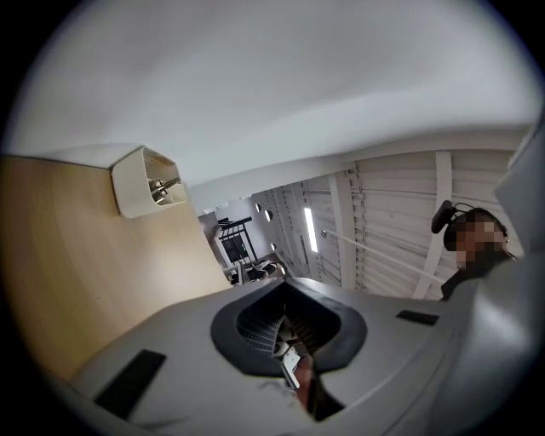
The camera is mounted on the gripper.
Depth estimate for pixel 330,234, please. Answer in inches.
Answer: The depth is 121.1 inches.
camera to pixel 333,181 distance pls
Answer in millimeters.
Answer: It's 1979 millimeters away.
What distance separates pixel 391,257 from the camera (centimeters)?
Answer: It's roughly 160.7 centimeters from the lens.
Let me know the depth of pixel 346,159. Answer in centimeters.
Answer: 146.2 centimeters from the camera.
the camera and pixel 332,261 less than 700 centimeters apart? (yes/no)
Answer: Yes.
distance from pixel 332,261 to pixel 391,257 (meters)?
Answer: They're about 1.919 meters apart.
